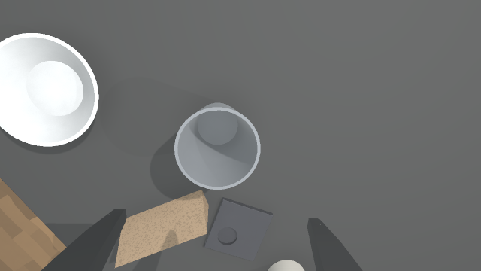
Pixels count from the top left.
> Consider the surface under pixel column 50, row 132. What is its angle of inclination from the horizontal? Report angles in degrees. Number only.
53
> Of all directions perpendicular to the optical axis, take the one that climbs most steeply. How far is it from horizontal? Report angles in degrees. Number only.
15
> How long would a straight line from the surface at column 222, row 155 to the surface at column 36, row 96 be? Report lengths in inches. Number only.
9
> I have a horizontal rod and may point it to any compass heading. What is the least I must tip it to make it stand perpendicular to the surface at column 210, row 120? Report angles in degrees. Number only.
90
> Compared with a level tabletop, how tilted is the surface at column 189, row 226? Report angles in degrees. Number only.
71
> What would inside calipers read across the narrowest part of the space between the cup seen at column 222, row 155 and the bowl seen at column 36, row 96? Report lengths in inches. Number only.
4
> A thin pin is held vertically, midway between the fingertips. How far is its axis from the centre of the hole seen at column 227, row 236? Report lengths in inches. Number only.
7
